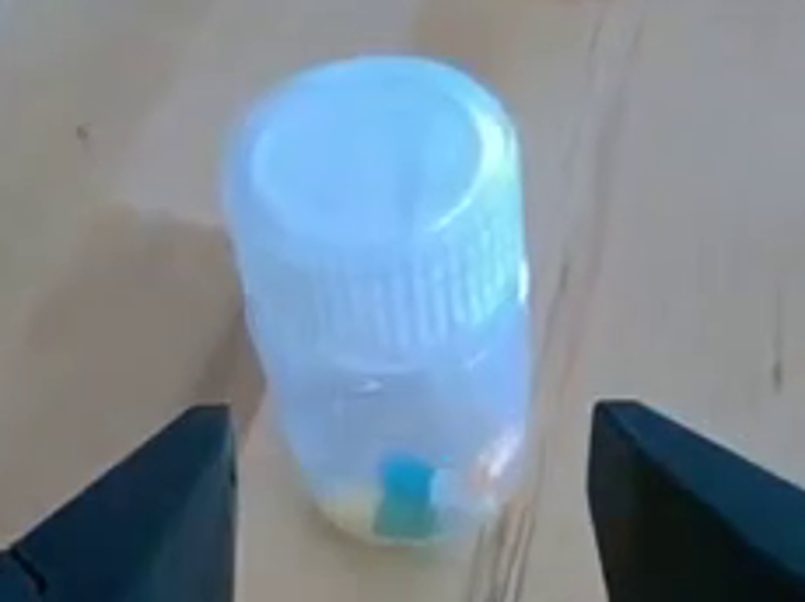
Q: the small bottle at (376,218), width
A: 3.2 cm
